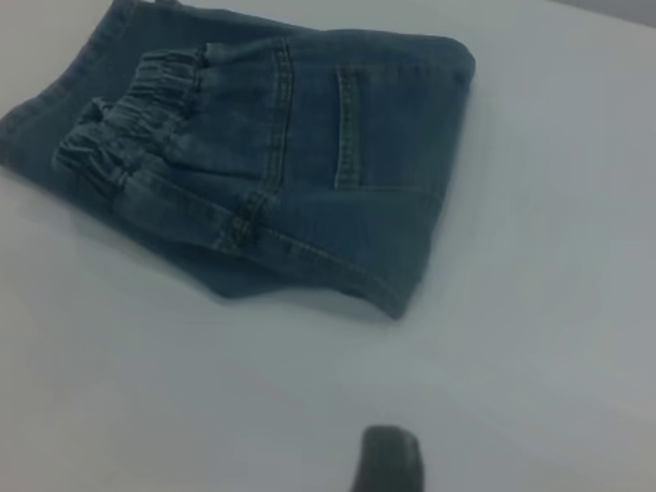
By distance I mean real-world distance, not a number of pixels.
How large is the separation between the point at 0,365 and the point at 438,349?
9.49 inches

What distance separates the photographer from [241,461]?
0.461 meters

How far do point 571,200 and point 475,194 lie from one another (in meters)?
0.062

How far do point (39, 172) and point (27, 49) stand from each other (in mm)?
143

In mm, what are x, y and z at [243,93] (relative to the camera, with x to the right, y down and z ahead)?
(-57, -103, 605)

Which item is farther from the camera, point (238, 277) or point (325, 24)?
point (325, 24)

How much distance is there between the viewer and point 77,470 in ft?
1.496

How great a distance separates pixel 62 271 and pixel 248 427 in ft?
0.505

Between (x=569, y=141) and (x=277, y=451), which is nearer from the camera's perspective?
(x=277, y=451)

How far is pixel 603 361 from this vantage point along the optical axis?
506 millimetres

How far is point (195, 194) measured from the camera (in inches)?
21.01

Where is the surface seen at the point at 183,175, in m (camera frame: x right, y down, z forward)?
(-0.087, -0.043, 0.543)

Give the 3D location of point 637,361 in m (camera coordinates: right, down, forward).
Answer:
(0.173, 0.064, 0.506)

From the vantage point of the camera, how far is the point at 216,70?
615 mm

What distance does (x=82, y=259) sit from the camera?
0.540 m

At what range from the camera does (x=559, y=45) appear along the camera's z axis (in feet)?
2.283

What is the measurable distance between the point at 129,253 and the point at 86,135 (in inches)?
3.03

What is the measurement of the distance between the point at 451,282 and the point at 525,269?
47 mm

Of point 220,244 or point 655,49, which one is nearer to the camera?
point 220,244

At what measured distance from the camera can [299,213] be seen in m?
0.549

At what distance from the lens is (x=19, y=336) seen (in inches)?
19.88
